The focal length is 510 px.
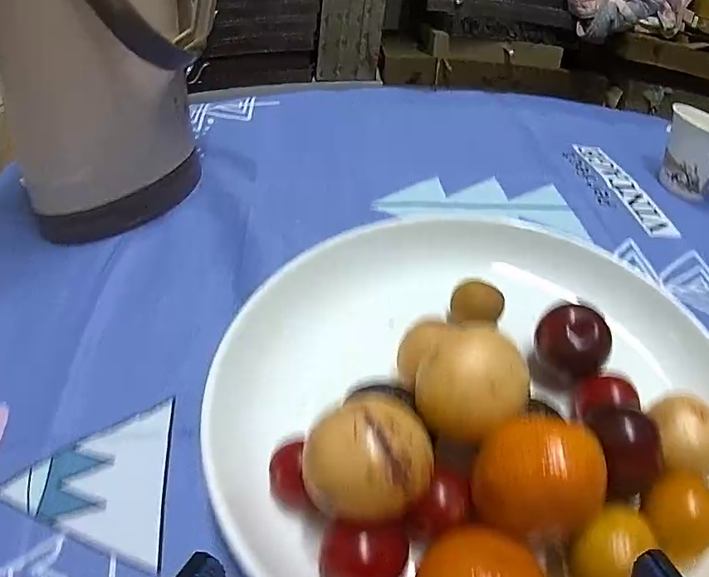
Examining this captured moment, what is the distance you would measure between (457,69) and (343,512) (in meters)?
1.309

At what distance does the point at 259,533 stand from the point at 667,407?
177 millimetres

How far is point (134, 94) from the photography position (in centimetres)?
33.1

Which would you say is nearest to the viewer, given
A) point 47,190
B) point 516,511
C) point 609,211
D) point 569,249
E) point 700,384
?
point 516,511

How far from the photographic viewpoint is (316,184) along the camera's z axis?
41.4 centimetres

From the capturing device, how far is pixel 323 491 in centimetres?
15.2

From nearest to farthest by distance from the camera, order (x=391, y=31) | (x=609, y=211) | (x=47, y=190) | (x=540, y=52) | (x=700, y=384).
(x=700, y=384) → (x=47, y=190) → (x=609, y=211) → (x=540, y=52) → (x=391, y=31)

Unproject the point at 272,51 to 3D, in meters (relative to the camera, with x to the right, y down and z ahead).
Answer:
(-0.229, -0.633, 1.245)

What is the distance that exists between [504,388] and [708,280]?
10.79 inches

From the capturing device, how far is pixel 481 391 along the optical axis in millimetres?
170

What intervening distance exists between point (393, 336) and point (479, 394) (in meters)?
0.100

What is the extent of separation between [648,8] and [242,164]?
1214 millimetres

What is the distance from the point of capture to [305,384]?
9.46 inches

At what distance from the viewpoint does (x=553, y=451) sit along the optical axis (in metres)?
0.147

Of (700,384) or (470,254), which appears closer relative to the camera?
(700,384)

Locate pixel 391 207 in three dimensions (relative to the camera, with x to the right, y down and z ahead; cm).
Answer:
(2.7, -6.2, 38.6)

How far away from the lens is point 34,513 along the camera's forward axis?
0.648 ft

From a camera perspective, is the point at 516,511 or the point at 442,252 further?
the point at 442,252

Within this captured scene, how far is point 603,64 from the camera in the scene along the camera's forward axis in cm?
121.4

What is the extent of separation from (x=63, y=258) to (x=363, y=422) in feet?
1.053

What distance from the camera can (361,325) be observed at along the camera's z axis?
0.270m

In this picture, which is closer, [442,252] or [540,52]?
[442,252]

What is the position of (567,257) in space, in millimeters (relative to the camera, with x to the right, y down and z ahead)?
(125, -22, 286)
